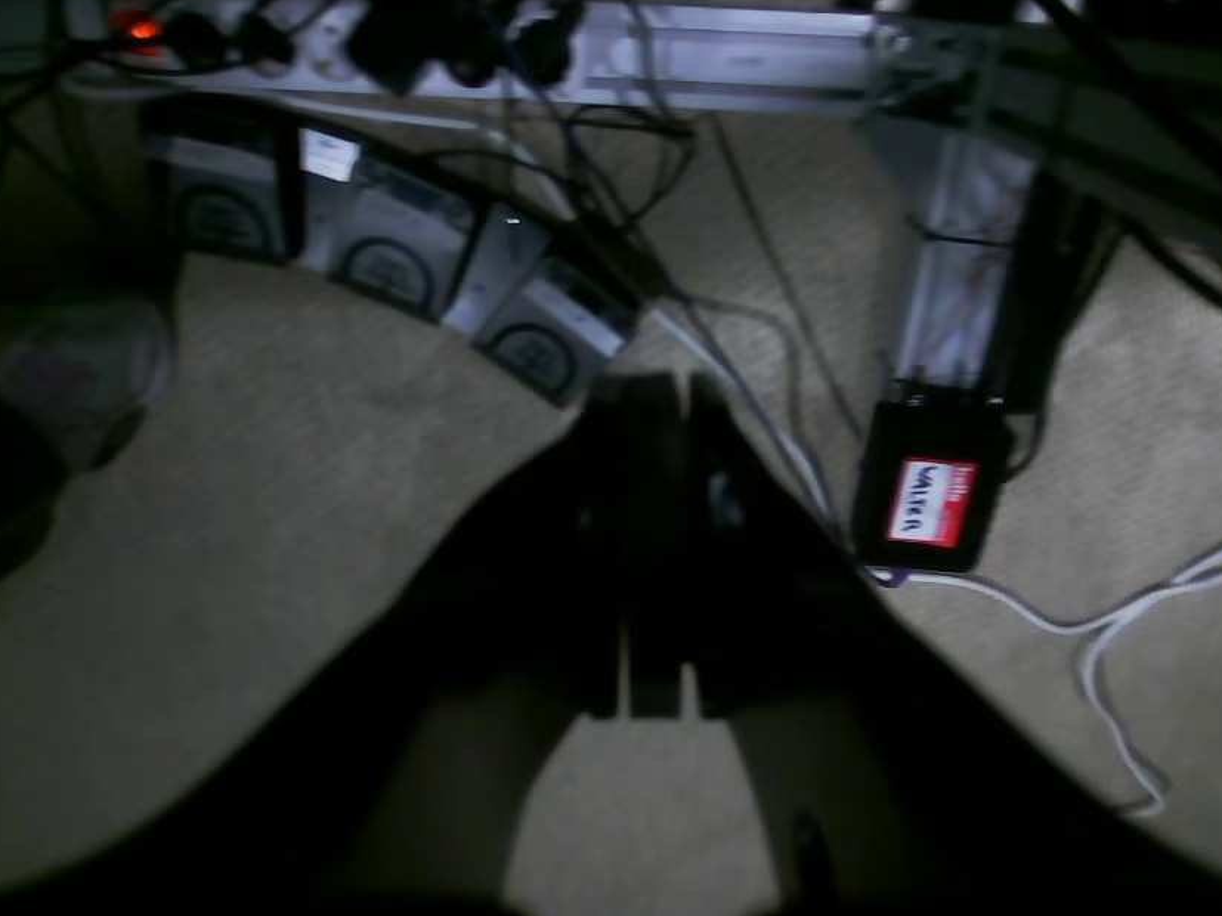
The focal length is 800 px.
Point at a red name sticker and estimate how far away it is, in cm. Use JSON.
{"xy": [931, 492], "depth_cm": 59.8}
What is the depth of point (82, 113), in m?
0.561
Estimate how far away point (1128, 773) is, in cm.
84.0
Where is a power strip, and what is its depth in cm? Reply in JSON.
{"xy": [333, 40], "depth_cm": 45.8}
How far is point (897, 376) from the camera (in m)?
0.590
